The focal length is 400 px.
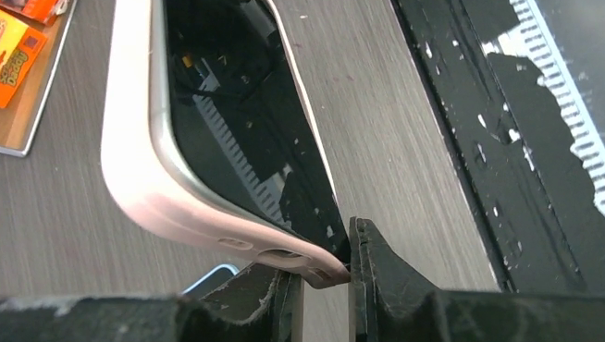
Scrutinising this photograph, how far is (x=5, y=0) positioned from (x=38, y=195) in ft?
0.791

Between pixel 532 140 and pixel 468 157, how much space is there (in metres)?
0.063

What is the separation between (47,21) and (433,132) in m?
0.483

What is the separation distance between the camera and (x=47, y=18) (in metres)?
0.515

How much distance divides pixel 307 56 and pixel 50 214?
0.354m

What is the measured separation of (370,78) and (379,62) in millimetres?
20

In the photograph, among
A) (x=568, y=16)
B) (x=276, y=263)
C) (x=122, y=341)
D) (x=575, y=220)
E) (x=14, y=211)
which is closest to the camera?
(x=122, y=341)

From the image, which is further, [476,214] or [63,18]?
[63,18]

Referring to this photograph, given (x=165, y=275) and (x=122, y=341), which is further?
(x=165, y=275)

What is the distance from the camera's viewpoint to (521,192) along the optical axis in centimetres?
37.0

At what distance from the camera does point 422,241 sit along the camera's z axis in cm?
38.5

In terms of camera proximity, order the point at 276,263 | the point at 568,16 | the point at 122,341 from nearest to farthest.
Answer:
1. the point at 122,341
2. the point at 276,263
3. the point at 568,16

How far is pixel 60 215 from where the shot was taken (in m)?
0.489

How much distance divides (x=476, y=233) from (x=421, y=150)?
0.099 metres

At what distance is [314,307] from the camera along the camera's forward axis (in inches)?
15.73

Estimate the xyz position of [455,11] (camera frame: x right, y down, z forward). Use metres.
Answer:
(0.165, -0.172, 0.419)

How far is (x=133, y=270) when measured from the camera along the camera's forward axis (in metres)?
0.454

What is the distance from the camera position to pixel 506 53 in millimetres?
396

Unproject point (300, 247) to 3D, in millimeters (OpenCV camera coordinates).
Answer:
(0, 18, 97)

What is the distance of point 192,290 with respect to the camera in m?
0.429

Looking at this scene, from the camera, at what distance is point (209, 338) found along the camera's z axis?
0.045 meters

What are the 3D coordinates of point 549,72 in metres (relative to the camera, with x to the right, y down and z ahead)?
(0.248, -0.099, 0.381)
